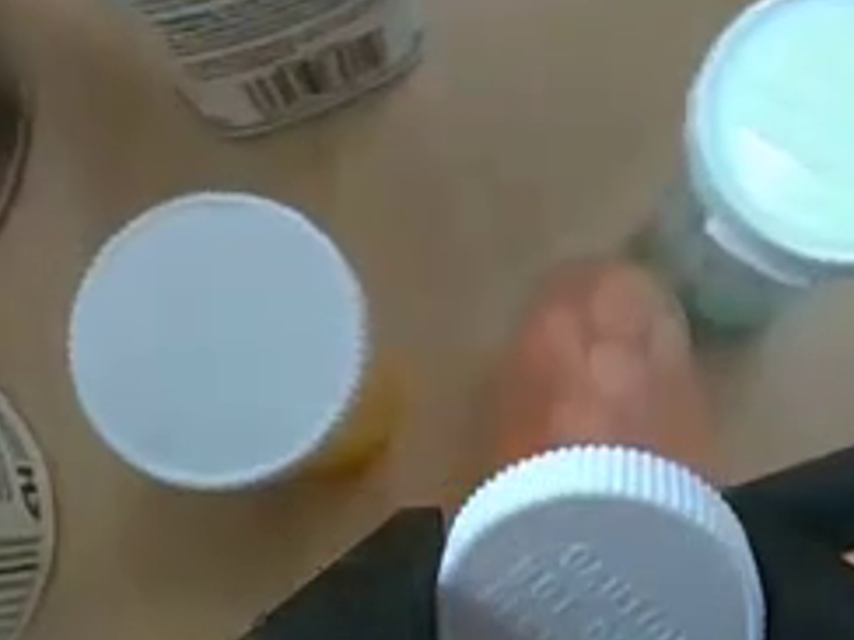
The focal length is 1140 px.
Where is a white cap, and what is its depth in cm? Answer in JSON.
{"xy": [596, 585], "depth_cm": 8.4}
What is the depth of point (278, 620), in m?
0.079
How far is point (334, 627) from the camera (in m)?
0.077
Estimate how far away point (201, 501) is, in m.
0.156
